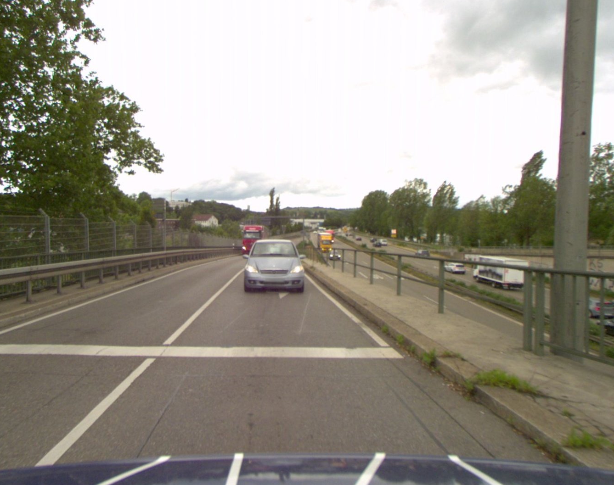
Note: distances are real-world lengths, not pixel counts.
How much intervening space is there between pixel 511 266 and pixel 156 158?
41452 millimetres

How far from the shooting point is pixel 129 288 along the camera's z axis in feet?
42.6

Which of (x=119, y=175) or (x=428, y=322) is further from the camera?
(x=119, y=175)

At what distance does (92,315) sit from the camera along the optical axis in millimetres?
8497

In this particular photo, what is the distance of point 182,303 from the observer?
34.5 feet

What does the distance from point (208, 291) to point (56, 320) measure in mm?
5510

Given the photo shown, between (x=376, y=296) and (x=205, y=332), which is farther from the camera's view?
(x=376, y=296)

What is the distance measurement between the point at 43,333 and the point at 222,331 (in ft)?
10.6

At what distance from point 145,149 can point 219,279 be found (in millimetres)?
7667

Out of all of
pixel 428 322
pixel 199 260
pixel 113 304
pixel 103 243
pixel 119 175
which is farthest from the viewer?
pixel 199 260

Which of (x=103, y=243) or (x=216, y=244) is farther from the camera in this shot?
(x=216, y=244)

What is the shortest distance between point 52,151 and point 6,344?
27.1ft

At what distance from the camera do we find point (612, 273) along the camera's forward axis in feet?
158

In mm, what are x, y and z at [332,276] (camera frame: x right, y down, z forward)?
(769, 1293, 15976)

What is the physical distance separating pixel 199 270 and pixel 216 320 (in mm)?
13479

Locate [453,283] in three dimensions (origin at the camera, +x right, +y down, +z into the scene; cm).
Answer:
(1546, 465, 4983)

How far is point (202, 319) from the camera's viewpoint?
27.8 ft

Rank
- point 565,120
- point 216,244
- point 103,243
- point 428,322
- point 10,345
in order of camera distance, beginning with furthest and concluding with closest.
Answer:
point 216,244, point 103,243, point 428,322, point 10,345, point 565,120

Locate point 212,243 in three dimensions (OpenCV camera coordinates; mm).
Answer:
(-9726, 115, 40283)

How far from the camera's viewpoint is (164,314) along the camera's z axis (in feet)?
29.2

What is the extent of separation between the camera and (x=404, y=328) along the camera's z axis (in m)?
7.16

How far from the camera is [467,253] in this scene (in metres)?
83.3

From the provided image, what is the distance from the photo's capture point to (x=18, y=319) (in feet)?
24.0
